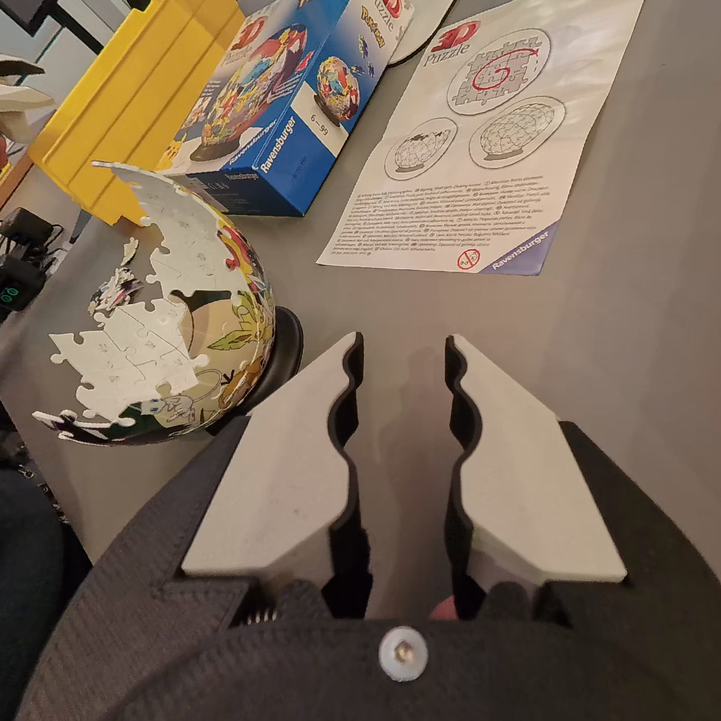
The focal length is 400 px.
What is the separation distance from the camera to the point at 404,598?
14.4 centimetres

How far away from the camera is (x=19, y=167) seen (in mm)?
1599

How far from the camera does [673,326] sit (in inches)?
5.04

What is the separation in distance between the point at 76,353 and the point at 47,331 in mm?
409

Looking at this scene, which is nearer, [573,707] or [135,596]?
[573,707]

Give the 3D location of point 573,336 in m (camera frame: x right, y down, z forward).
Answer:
(0.084, -0.009, 0.148)

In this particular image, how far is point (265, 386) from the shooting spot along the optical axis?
0.771ft

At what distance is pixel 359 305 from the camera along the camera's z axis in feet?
0.758

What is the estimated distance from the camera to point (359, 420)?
19.4 centimetres

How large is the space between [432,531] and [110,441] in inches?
5.67

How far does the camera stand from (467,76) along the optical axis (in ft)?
0.860

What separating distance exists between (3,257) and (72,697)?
0.885 metres

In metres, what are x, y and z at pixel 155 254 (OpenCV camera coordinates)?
(-0.123, -0.065, 0.267)

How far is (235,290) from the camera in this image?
18.9cm

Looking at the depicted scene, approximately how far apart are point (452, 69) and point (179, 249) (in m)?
0.215

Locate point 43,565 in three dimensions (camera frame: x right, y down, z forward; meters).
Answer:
(-0.208, 0.138, 0.288)

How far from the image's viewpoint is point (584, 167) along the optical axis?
7.03 inches

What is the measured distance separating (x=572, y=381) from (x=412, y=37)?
1.046 ft

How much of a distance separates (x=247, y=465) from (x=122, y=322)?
22.6 cm
